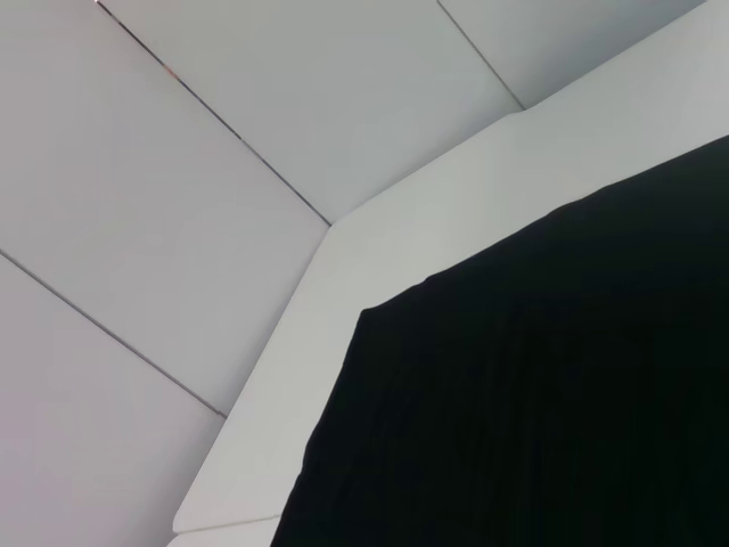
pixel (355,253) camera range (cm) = 103.6
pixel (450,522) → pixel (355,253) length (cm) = 58.0
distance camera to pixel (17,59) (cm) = 95.8
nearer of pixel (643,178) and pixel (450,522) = pixel (450,522)
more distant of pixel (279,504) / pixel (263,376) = pixel (263,376)
